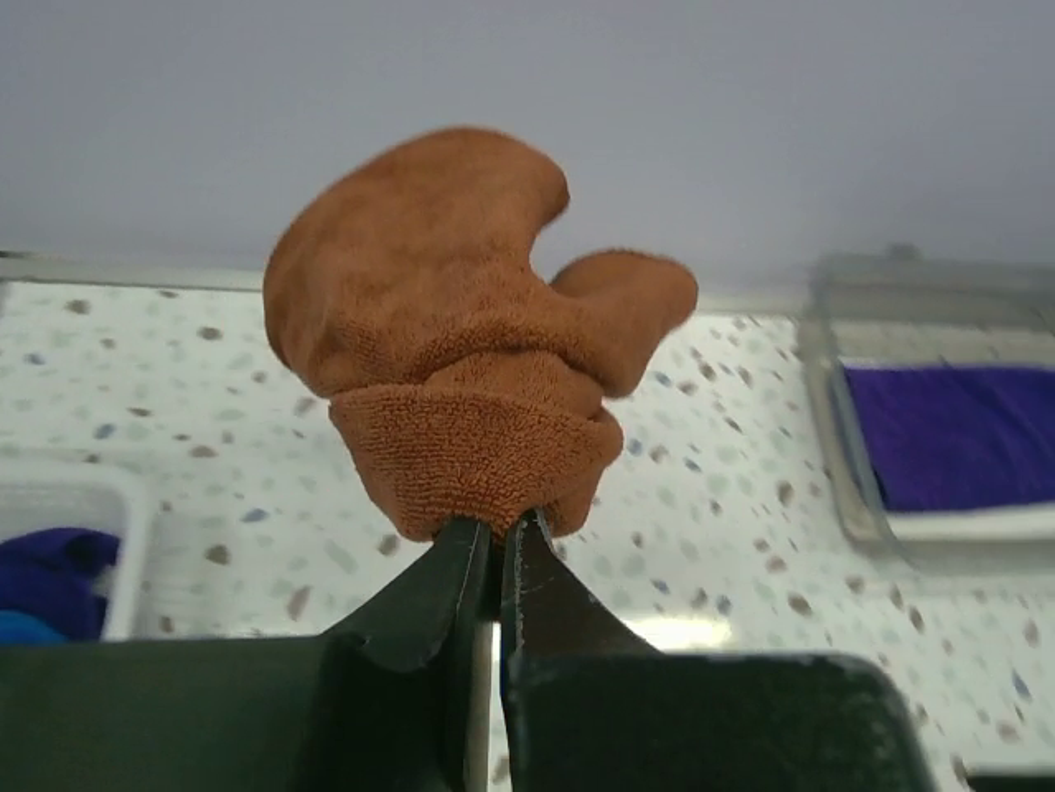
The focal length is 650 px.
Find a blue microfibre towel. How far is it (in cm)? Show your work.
Position in the image: (50, 568)
Opposite edges: (44, 620), (63, 528)
Apparent size = sqrt((63 - 44)^2 + (620 - 528)^2) = 94 px
Real size ≈ 6.0 cm
Distance = focal length * real size / apparent size = 650 * 6.0 / 94 = 41.5 cm
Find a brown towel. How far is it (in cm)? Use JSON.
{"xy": [464, 372], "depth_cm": 13.8}
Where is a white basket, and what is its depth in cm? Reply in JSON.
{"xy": [45, 494], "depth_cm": 43.3}
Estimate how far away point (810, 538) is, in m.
0.589
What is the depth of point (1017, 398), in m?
0.652
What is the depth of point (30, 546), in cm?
43.9
